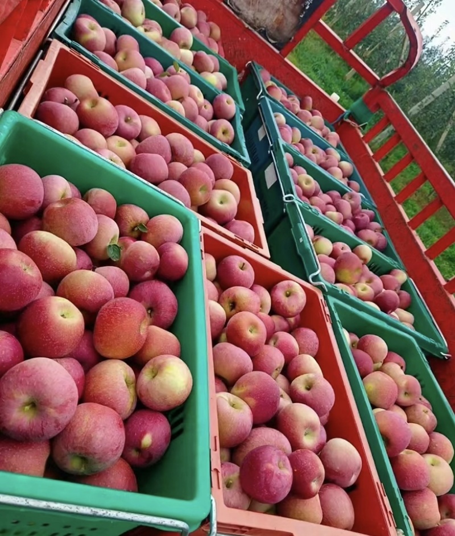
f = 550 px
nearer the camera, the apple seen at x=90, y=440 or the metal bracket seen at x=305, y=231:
The apple.
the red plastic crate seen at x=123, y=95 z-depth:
43.2 inches.
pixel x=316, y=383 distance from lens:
35.9 inches.
